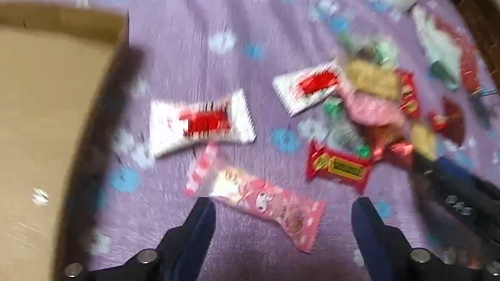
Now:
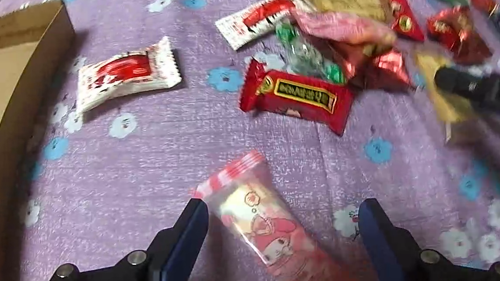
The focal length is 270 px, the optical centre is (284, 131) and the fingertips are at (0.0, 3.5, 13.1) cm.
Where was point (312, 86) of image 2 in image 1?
[352, 162]
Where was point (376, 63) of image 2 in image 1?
[391, 148]
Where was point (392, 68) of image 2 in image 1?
[400, 153]
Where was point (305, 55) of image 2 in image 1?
[345, 130]
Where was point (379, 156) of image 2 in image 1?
[383, 213]
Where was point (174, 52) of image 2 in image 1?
[247, 110]
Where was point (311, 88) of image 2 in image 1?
[351, 164]
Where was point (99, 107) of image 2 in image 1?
[177, 150]
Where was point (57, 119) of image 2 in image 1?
[120, 146]
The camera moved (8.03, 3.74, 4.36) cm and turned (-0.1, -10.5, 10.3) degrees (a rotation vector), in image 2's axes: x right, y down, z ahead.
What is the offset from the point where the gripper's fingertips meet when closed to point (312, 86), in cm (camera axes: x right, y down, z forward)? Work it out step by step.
Same point in image 1: (352, 162)
Lens distortion: small
Without the rotation = (352, 162) rotated by (0.1, 10.5, -10.3) degrees = (412, 145)
Shift in x = 412 - 312 = 100 px
Pixels from centre = 412 - 284 = 128 px
Depth = (focal length · move right - pixels from centre · move ahead) / shift = (270 · 8.03 - 128 · 4.36) / 100 = (2168.1 - 558.08) / 100 = 1610.02 / 100 = 16.1 cm
Right of the camera = (x - centre x) · depth / focal length = (312 - 284) · 16.1 / 270 = 1.7 cm
Down from the camera = (y - centre y) · depth / focal length = (86 - 131) · 16.1 / 270 = -2.7 cm
Offset = (right, down, depth) - fingertips = (1.7, -2.7, 16.1) - (0.0, 3.5, 13.1) = (1.7, -6.2, 3.0) cm
If I closed now, would that point be between the fingertips? no
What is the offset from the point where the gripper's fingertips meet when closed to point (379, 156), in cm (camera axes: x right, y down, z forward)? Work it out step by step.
Same point in image 1: (383, 213)
Lens distortion: too large to triangulate
Estimated depth ≈ 15.8 cm
Right of the camera ≈ 5.9 cm
Down from the camera ≈ 1.5 cm
Offset = (right, down, depth) - fingertips = (5.9, 1.5, 15.8) - (0.0, 3.5, 13.1) = (5.9, -2.0, 2.7) cm
If I closed now, would that point be between the fingertips? no
